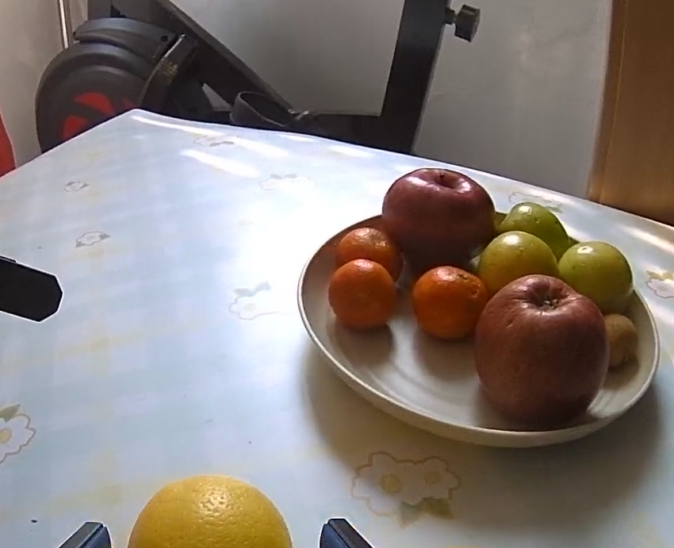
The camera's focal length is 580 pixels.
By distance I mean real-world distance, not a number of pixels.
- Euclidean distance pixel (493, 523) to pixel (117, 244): 31.6 cm.
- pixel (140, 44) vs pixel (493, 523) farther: Pixel (140, 44).
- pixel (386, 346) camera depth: 30.7 cm.
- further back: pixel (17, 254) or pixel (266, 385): Pixel (17, 254).
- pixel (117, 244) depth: 40.9 cm.
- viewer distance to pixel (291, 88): 125.9 cm.
